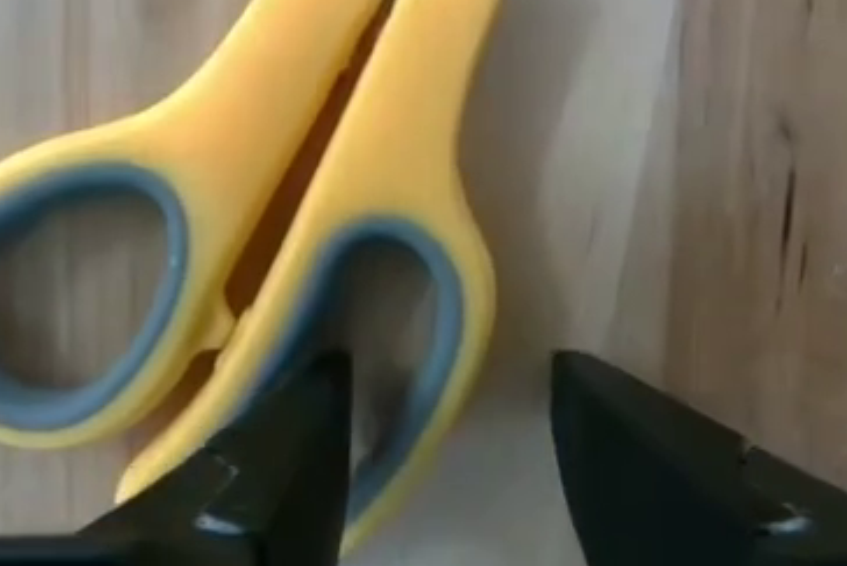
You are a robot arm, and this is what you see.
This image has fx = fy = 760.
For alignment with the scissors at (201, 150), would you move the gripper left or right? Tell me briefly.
Aligning the TCP with the scissors at (201, 150) requires a shift to the left.
